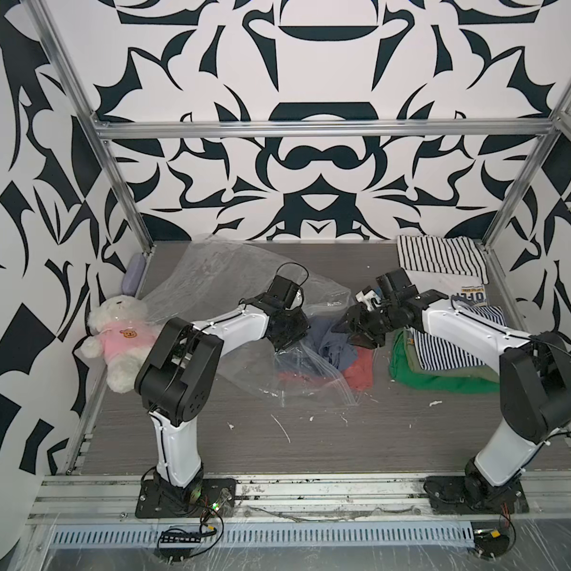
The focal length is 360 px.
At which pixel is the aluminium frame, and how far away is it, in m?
(485, 520), 0.741 m
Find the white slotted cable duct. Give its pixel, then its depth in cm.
(227, 534), 71.4 cm
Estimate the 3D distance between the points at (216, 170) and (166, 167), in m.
0.143
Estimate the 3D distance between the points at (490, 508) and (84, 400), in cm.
96.8
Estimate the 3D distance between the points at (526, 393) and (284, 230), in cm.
90.0
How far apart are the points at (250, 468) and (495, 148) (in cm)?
104.2
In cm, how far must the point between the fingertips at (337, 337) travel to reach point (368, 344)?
8.5
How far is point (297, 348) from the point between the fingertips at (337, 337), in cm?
10.5
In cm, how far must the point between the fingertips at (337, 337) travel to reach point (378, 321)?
13.2
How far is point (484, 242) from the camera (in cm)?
125.1
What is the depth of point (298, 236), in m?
1.252
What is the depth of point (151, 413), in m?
0.540
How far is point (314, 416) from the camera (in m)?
0.863
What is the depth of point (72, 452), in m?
0.853
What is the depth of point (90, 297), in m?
0.953
